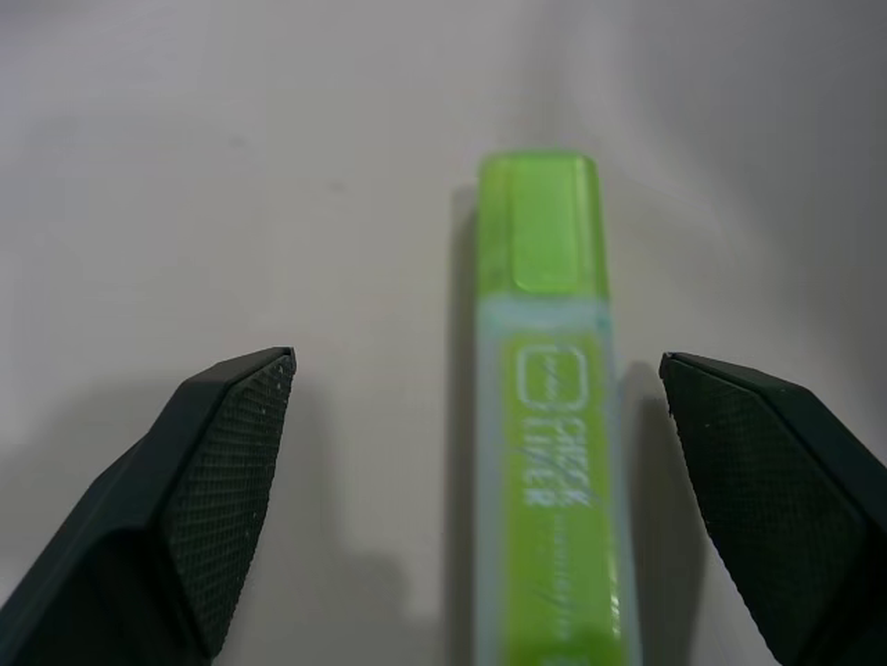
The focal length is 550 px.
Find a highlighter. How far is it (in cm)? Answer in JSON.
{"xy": [545, 459], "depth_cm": 7.7}
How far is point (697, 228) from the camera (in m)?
0.115
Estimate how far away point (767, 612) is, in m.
0.071
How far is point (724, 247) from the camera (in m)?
0.113
